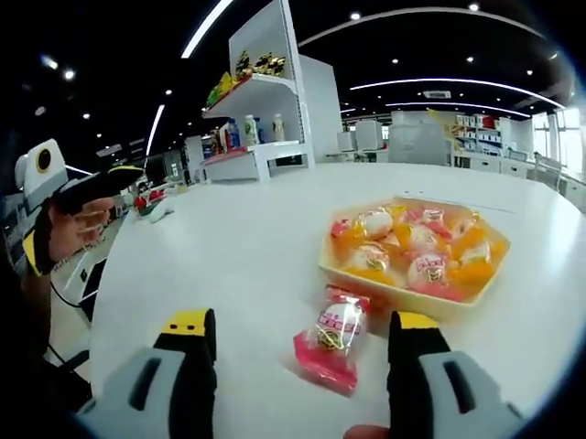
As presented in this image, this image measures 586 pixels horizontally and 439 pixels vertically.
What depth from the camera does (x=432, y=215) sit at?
0.198 meters

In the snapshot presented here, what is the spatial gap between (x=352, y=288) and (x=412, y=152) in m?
1.396

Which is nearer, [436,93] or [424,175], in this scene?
[424,175]

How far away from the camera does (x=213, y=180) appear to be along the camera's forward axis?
1239mm

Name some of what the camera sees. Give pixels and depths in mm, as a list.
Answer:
- table [238, 238]: 302 mm
- filled bowl [417, 249]: 149 mm
- wrapped marshmallow [331, 346]: 89 mm
- display shelf [262, 119]: 1090 mm

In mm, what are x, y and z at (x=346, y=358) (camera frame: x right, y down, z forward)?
(25, 75, 83)

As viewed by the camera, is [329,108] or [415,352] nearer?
[415,352]

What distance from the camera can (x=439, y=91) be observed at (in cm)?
362.1

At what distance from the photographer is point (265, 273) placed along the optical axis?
20.3 cm

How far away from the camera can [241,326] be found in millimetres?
134

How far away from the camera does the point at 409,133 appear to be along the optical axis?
1.144 metres

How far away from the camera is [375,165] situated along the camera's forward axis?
0.883 metres

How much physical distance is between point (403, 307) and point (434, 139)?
140.1 cm

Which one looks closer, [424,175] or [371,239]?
[371,239]

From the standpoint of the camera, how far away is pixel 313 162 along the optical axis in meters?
1.078

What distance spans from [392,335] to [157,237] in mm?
486

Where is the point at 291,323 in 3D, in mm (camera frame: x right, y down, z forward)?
(-7, 79, 134)

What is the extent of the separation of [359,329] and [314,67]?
3.584 m
